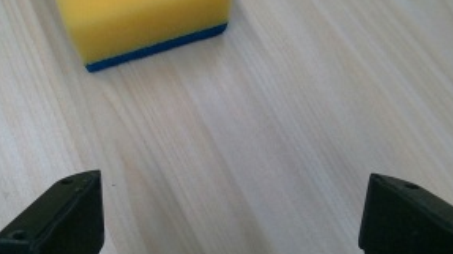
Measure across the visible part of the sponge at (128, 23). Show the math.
Physical span ≈ 7.1 cm
Endpoints: (63, 23), (226, 23)
Apparent span = 226 - 63 = 163 px
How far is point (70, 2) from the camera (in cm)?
12.8
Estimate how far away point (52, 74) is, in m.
0.16
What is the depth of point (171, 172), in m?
0.15
